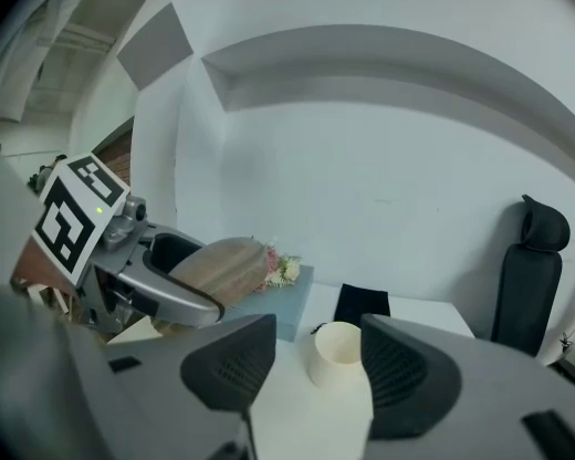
- the cream cup at (336, 353) vs pixel (204, 176), which is further away
- pixel (204, 176)
- What's the 3D distance pixel (221, 117) to the cream cup at (336, 353)?
- 791 mm
- How far does pixel (461, 294) lie from the point of view of this shot?
- 388 mm
- Work out how far pixel (233, 159) is from pixel (461, 294).
- 985 mm
- Is the camera closer to pixel (221, 117) than to pixel (418, 285)?
- no
- Would pixel (302, 75) be farther from the viewpoint than pixel (233, 159)?
- no
- From this vantage point, how far off is pixel (262, 140)?
- 534 mm
- How far are pixel (204, 176) and pixel (262, 140) from each other?
- 235 mm
